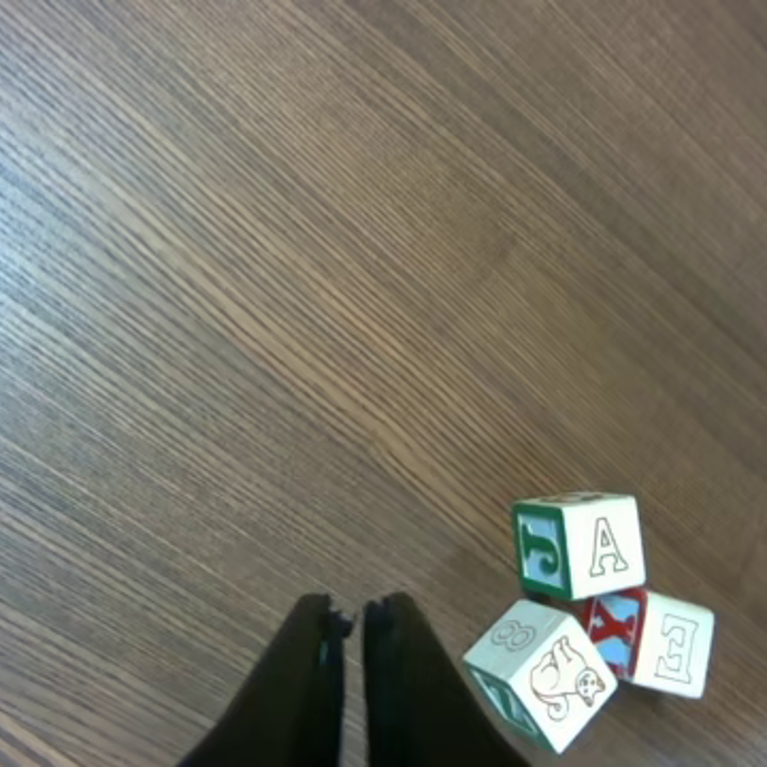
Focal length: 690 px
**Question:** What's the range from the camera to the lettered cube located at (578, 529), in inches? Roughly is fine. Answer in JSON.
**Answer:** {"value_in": 9}

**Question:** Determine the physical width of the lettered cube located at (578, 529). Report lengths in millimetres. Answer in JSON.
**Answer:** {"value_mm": 41}

